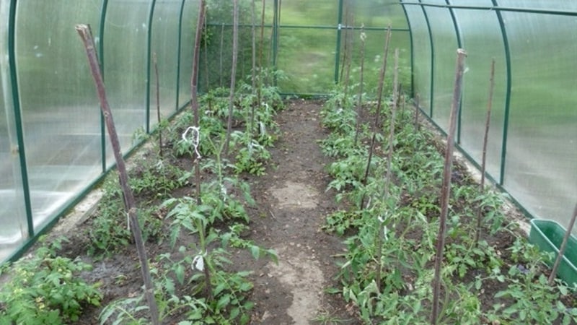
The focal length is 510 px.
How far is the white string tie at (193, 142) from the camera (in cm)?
271.3
